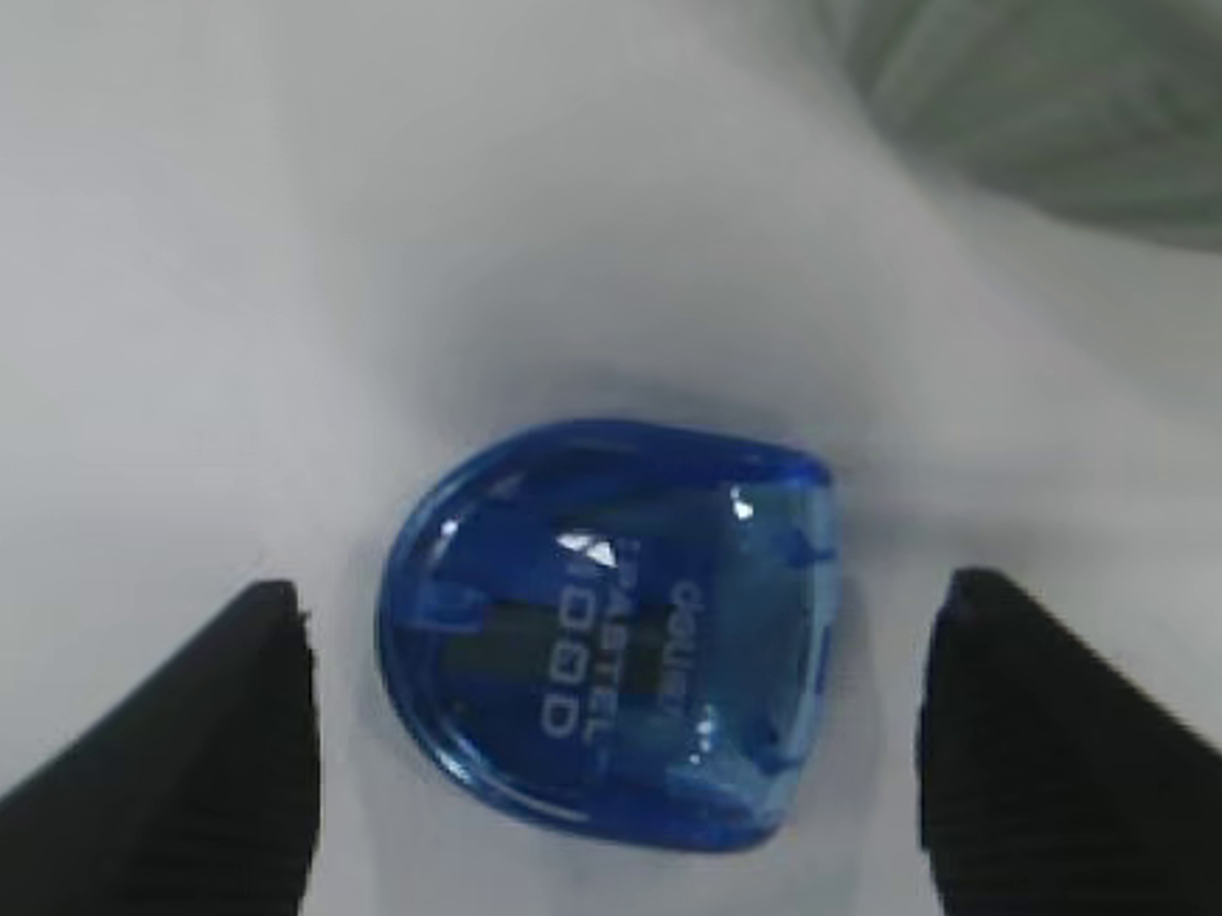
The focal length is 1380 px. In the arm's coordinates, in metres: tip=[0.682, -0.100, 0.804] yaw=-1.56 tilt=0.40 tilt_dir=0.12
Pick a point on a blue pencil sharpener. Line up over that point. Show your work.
Blue pencil sharpener: at (619, 636)
Spot straight below the gripper: (610, 616)
Offset right in the image ≈ 0.001 m
Offset up in the image ≈ -0.002 m
Image right, in the arm's axes = (cos(yaw), sin(yaw)) = (cos(-1.56), sin(-1.56)) = (0.011, -1.000)
Image up, in the arm's axes = (-sin(yaw), cos(yaw)) = (1.000, 0.011)
Move = offset right × image right + offset up × image up = 0.001 × (0.011, -1.000) + (-0.002) × (1.000, 0.011) = (-0.002, -0.001) m
New position = tip + move = (0.682, -0.100) + (-0.002, -0.001) = (0.680, -0.101) m
Distance to move = √((-0.002)² + (-0.001)²) = 0.002 m
Lined up already (within 0.02 m)? 0.002 < 0.02, so yes
